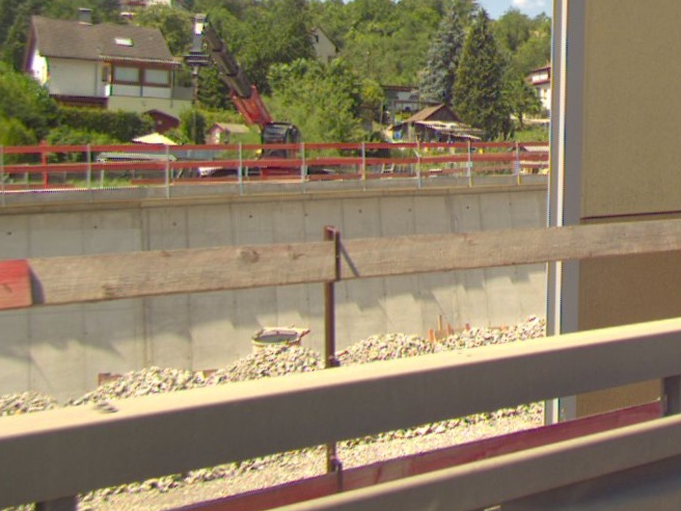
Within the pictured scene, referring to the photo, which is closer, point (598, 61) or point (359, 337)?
point (598, 61)

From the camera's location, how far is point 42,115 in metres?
66.6

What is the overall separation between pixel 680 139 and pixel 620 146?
0.85 metres

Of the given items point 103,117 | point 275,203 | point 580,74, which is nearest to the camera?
point 580,74

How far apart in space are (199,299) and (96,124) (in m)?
45.2

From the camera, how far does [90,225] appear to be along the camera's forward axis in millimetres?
29229

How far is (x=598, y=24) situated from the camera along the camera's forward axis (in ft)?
30.6

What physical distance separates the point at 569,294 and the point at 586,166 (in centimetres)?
115

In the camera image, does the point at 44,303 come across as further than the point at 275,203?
No

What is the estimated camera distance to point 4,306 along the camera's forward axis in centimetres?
2810

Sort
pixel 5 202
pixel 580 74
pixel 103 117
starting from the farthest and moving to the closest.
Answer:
1. pixel 103 117
2. pixel 5 202
3. pixel 580 74

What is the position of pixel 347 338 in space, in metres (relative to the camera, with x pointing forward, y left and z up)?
(32.10, -0.34, -2.36)

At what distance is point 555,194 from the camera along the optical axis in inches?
373

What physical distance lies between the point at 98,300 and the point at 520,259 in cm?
2564

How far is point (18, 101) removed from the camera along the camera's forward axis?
67.2m

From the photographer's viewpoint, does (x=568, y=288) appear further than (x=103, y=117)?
No

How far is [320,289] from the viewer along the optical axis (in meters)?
31.9

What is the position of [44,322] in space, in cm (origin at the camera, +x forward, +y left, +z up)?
(2844, 713, -151)

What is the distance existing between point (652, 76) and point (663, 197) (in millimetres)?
1175

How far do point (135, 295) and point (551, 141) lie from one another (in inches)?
847

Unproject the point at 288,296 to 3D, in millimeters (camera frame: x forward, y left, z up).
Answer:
(31448, 1371, -1125)

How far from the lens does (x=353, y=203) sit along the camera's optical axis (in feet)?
107

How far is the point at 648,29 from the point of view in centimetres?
966
